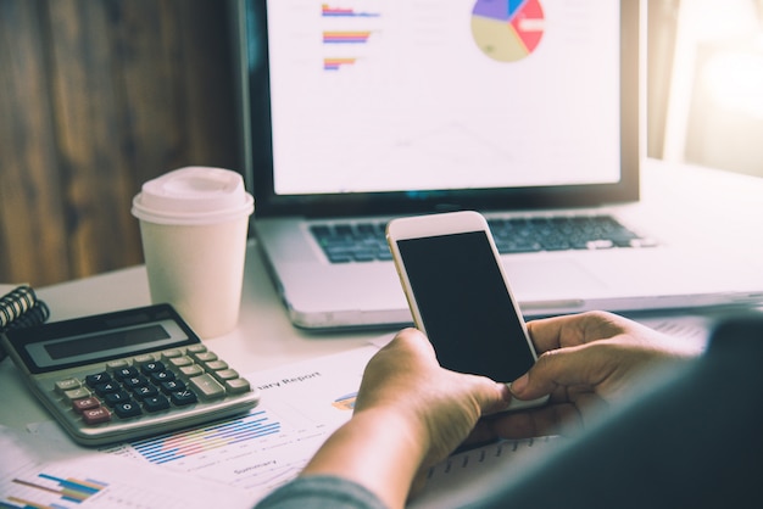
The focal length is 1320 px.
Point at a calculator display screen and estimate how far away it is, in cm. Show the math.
Position in the image: (104, 344)
Edge pixels: (29, 356), (183, 331)
Size in pixels = sqrt((183 - 29)^2 + (356 - 331)^2) = 156 px
True size: about 10.4 cm
Depth = focal length * true size / size in pixels = 1320 * 10.4 / 156 = 88.0 cm
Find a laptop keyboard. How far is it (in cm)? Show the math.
Position in the image: (501, 231)
Edge pixels: (318, 241), (650, 239)
Size in pixels = sqrt((650 - 318)^2 + (241 - 239)^2) = 332 px
True size: about 26.7 cm
Depth = focal length * true size / size in pixels = 1320 * 26.7 / 332 = 106.2 cm
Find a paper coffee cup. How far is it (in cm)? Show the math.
Position in the image: (196, 244)
Edge pixels: (187, 167), (207, 336)
Size in pixels = sqrt((207 - 187)^2 + (336 - 167)^2) = 170 px
True size: about 12.0 cm
Depth = focal length * true size / size in pixels = 1320 * 12.0 / 170 = 93.2 cm
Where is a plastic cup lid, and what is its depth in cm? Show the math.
Position in the image: (193, 197)
Edge pixels: (133, 201), (249, 194)
Size in pixels = sqrt((249 - 133)^2 + (201 - 194)^2) = 116 px
True size: about 8.1 cm
Depth = focal length * true size / size in pixels = 1320 * 8.1 / 116 = 92.2 cm
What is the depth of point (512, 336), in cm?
83.5
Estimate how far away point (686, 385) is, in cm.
56.1
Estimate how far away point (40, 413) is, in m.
0.836
